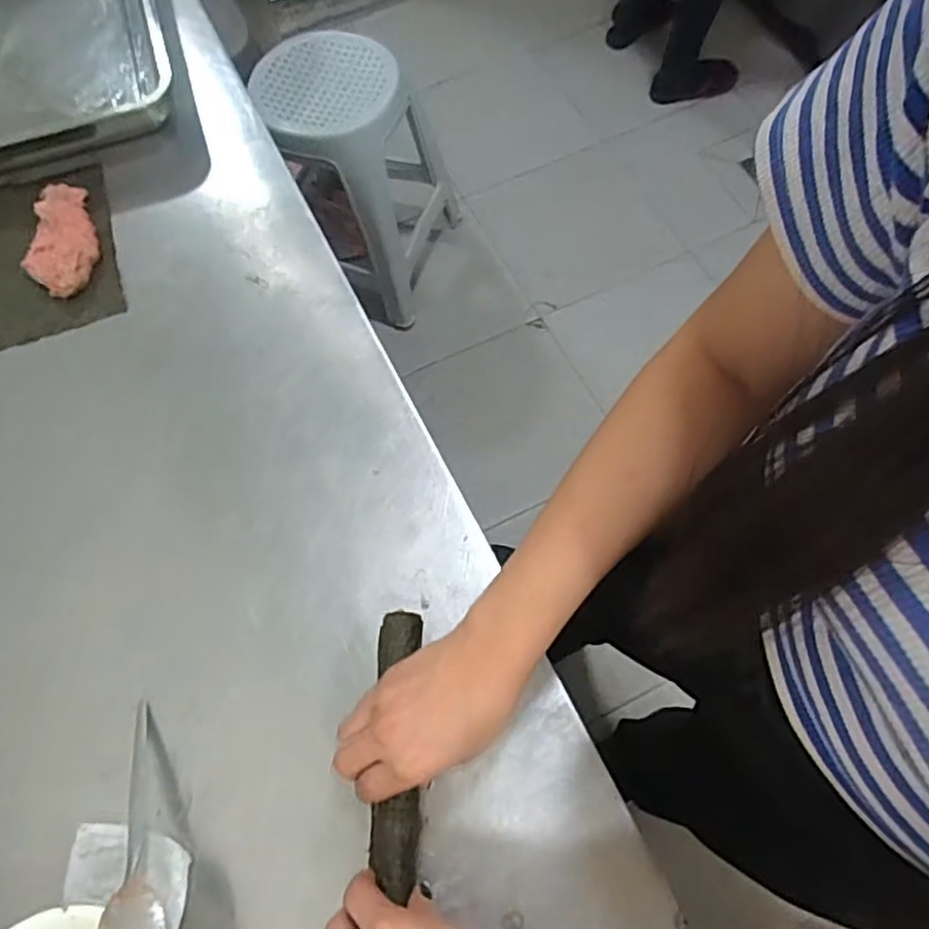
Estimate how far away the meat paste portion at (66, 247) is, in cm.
62.2
